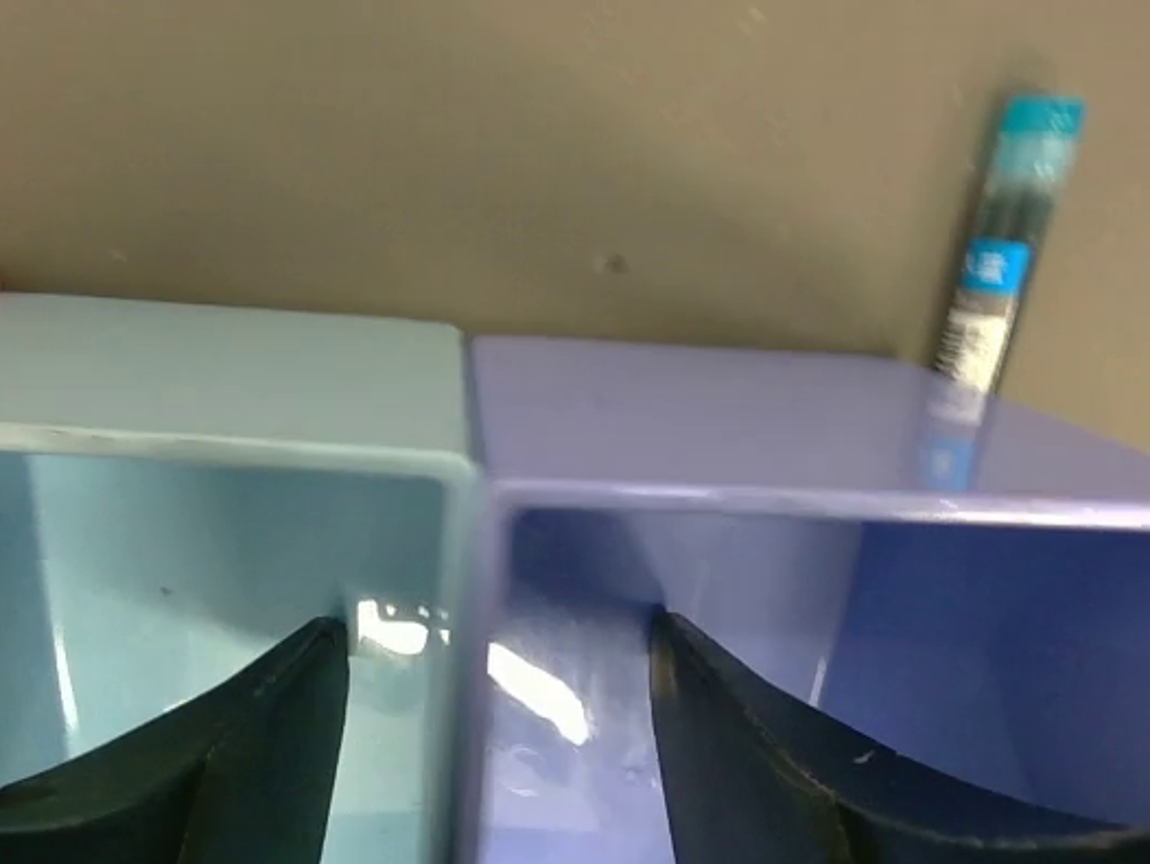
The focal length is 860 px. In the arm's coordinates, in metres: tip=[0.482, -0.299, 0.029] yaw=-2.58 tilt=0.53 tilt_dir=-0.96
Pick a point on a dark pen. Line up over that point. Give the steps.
Dark pen: pixel (1002, 241)
Where the gripper would land: (493, 636)
Offset right in the image ~ 0.075 m
Offset up in the image ~ 0.065 m
Image right, in the arm's axes = (cos(yaw), sin(yaw)) = (cos(-2.58), sin(-2.58)) = (-0.846, -0.533)
Image up, in the arm's axes = (-sin(yaw), cos(yaw)) = (0.533, -0.846)
Move = offset right * image right + offset up * image up = 0.075 * (-0.846, -0.533) + 0.065 * (0.533, -0.846) = (-0.029, -0.095) m
Target = tip + move = (0.482, -0.299) + (-0.029, -0.095) = (0.453, -0.394) m
Distance to move = sqrt((-0.029)**2 + (-0.095)**2) = 0.099 m
Already lined up (within 0.02 m)? 0.099 >= 0.02, so no
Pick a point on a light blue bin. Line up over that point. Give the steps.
Light blue bin: pixel (106, 370)
Where the gripper would land: (493, 636)
Offset right in the image ~ -0.039 m
Offset up in the image ~ 0.055 m
Image right, in the arm's axes = (cos(yaw), sin(yaw)) = (cos(-2.58), sin(-2.58)) = (-0.846, -0.533)
Image up, in the arm's axes = (-sin(yaw), cos(yaw)) = (0.533, -0.846)
Move = offset right * image right + offset up * image up = -0.039 * (-0.846, -0.533) + 0.055 * (0.533, -0.846) = (0.062, -0.026) m
Target = tip + move = (0.482, -0.299) + (0.062, -0.026) = (0.544, -0.325) m
Distance to move = sqrt(0.062**2 + (-0.026)**2) = 0.067 m
Already lined up (within 0.02 m)? 0.067 >= 0.02, so no
